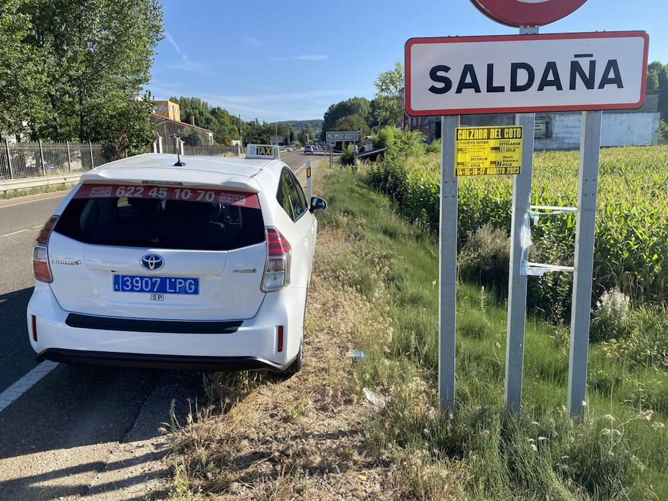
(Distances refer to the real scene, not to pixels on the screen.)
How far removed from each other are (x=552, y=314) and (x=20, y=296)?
253 inches

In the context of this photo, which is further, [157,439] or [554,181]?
[554,181]

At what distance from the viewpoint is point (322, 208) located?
19.2ft

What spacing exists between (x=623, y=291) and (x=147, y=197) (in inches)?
220

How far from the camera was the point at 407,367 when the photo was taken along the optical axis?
3773 mm

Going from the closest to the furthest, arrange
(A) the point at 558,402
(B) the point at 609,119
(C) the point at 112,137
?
(A) the point at 558,402 < (C) the point at 112,137 < (B) the point at 609,119

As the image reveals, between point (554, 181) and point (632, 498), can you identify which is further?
point (554, 181)

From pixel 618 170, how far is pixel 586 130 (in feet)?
58.2

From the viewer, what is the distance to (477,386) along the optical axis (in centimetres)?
342

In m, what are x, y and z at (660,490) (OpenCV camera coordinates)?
(1.64, 1.21, 2.33)

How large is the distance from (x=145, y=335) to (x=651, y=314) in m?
4.88

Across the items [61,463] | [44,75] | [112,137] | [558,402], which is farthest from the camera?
[112,137]

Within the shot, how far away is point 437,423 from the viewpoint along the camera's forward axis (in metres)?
2.77

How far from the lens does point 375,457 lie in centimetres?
266

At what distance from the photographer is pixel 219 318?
3020 millimetres

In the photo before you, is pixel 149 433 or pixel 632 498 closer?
pixel 632 498

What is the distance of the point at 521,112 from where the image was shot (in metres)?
2.69

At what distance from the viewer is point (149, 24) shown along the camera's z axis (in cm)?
3102

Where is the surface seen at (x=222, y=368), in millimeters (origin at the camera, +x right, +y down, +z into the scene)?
(-727, 766, 3014)

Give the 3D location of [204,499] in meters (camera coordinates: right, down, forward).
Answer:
(-0.65, 1.25, 2.32)

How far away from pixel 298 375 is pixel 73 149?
95.4ft

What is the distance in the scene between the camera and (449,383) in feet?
9.74

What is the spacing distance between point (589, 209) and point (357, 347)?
2.25 metres
